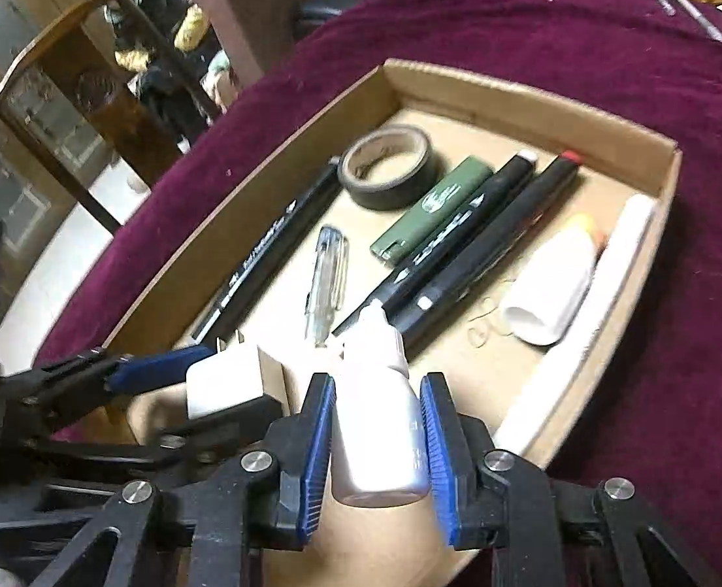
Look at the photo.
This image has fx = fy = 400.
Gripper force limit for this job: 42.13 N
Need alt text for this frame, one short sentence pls A gripper holds a small white bottle over a shallow box of markers, tape and other small items.
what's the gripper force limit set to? 42.13 N
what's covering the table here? The table is covered with a dark purple-red cloth.
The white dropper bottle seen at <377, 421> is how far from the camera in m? Around 0.102 meters.
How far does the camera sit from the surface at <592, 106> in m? Looks like 0.213 meters.
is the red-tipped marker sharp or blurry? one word Blurry
